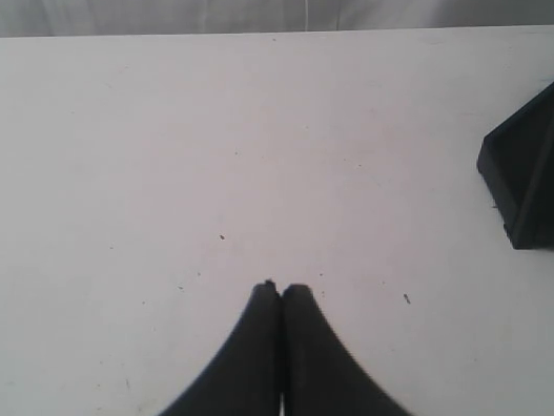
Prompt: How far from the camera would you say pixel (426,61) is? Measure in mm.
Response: Approximately 587 millimeters.

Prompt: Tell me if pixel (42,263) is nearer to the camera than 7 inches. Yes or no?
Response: No.

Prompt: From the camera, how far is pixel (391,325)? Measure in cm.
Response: Approximately 32.7 centimeters.

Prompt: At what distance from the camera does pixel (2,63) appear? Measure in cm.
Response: Approximately 60.9 centimeters.

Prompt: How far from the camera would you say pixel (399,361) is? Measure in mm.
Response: Approximately 307 millimeters.

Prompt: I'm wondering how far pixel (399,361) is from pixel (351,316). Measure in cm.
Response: Approximately 4.0 centimeters.

